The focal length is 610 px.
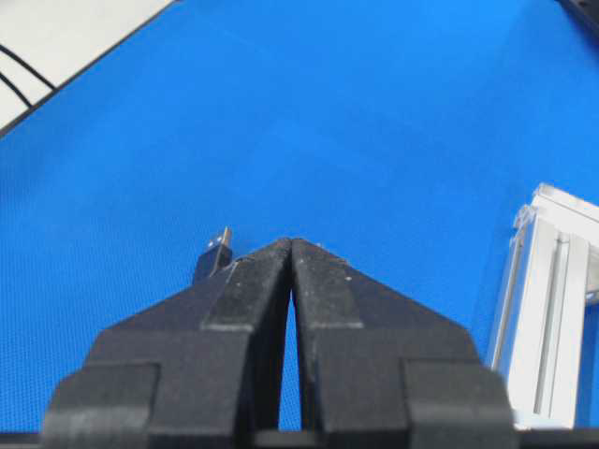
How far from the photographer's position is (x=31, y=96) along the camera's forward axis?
32.9 cm

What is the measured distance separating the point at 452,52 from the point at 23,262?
0.334 metres

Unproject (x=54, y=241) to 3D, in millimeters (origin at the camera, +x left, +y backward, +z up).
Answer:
(105, -265, -4)

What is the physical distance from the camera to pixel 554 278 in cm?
28.0

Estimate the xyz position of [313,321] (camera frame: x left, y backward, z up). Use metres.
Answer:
(-0.003, -0.102, -0.015)

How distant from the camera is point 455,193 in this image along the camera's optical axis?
0.344 meters

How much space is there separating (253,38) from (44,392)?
0.270 metres

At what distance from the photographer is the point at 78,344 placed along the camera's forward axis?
236 mm

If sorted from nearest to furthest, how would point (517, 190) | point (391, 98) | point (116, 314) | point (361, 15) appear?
point (116, 314), point (517, 190), point (391, 98), point (361, 15)

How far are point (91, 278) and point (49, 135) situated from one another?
9.2 cm

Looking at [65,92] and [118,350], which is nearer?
[118,350]

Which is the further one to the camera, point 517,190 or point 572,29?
point 572,29

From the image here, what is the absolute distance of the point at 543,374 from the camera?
24.4 cm

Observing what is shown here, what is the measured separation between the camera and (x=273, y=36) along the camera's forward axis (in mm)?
412

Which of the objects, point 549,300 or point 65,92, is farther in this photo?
point 65,92

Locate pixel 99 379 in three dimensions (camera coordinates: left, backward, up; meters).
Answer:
(0.025, -0.079, -0.019)

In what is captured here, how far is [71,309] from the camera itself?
0.246m

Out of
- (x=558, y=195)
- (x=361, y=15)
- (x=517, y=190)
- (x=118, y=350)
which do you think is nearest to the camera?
(x=118, y=350)

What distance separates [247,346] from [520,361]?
0.182 metres

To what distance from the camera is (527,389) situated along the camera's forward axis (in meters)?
0.235

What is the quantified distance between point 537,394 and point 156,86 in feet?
0.835

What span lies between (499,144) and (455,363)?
331mm

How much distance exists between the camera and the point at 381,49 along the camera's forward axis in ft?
1.416
